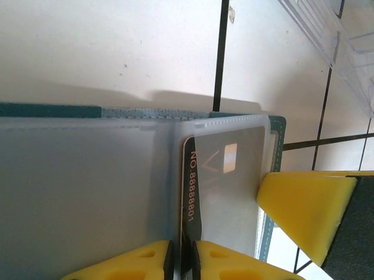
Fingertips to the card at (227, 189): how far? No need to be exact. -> My estimate: 3 cm.
